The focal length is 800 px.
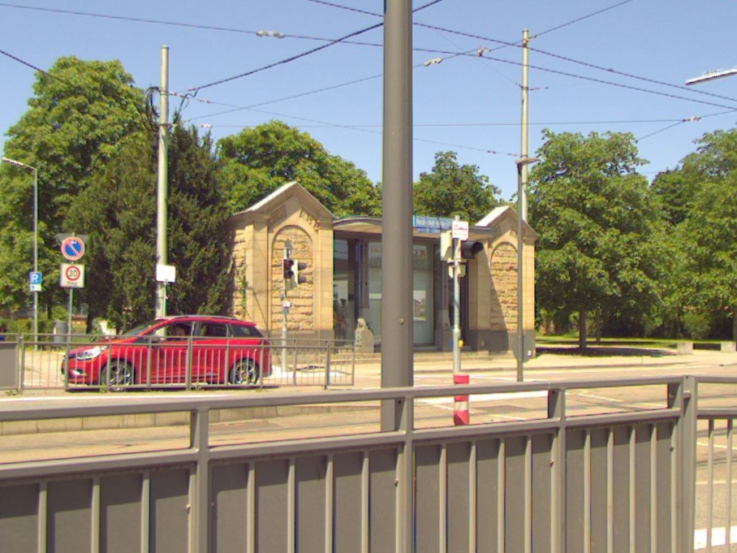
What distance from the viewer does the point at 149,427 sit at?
10.2m

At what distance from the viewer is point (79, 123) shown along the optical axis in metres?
36.2

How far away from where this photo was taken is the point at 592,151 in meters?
36.8

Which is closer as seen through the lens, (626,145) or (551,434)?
(551,434)

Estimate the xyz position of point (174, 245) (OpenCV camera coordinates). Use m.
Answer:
(-5.75, -0.88, 23.29)

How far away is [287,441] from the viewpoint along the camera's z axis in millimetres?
9339

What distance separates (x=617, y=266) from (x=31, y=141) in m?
25.9

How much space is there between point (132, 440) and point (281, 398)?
3337mm

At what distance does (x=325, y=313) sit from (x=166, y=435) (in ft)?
51.7

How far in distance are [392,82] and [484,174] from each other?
3987 centimetres

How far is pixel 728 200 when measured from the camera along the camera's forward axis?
4148 centimetres

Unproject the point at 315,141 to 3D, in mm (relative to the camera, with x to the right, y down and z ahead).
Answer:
(-3124, -7392, 45913)

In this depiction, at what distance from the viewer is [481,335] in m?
29.1

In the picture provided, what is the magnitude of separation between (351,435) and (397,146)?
280 inches

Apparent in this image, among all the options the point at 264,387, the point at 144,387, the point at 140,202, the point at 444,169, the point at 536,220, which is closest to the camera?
the point at 144,387

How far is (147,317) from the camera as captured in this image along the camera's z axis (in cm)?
2346

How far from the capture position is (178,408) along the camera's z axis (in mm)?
11002

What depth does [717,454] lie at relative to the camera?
28.3ft

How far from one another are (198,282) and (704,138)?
41.8m

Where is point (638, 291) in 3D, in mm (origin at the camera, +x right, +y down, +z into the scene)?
(11581, 678, 35653)

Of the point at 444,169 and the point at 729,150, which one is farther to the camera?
the point at 729,150

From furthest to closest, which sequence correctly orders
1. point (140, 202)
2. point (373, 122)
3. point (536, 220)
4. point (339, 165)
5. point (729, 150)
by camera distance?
1. point (729, 150)
2. point (339, 165)
3. point (536, 220)
4. point (140, 202)
5. point (373, 122)

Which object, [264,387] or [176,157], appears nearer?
[264,387]
